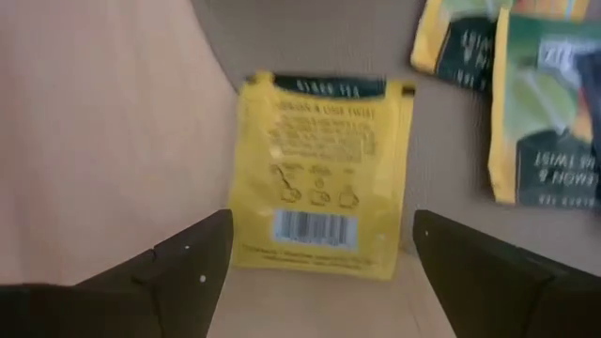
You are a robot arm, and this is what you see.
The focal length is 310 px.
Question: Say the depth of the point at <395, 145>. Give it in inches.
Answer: About 4.5 in.

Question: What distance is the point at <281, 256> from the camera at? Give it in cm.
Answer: About 11.3 cm.

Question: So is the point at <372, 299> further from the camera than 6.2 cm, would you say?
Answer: Yes.

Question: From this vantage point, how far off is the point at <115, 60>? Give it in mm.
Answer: About 122 mm.

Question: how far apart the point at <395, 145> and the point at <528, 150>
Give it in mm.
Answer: About 53 mm.

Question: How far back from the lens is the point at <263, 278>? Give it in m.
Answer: About 0.116 m.

